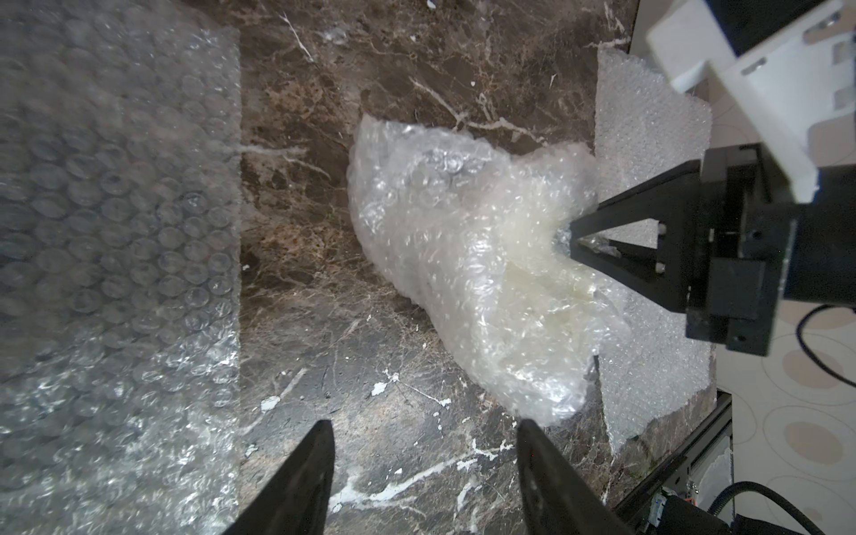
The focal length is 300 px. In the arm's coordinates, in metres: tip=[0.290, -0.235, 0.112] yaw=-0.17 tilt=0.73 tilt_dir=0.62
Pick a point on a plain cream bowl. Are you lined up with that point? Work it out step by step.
Plain cream bowl: at (533, 264)
Spot straight below the gripper: (335, 361)
Gap right in the image ≈ 0.098 m
Gap up in the image ≈ 0.054 m
Image right, in the arm's axes = (cos(yaw), sin(yaw)) = (cos(-0.17), sin(-0.17)) = (0.986, -0.169)
Image up, in the arm's axes = (-sin(yaw), cos(yaw)) = (0.169, 0.986)
Move = gap right × image right + gap up × image up = 0.098 × (0.986, -0.169) + 0.054 × (0.169, 0.986) = (0.106, 0.037) m
Goal = tip + move = (0.290, -0.235) + (0.106, 0.037) = (0.396, -0.198) m
Length of the move = √(0.106² + 0.037²) = 0.112 m
Lined up (within 0.02 m)? 0.112 ≥ 0.02, so no
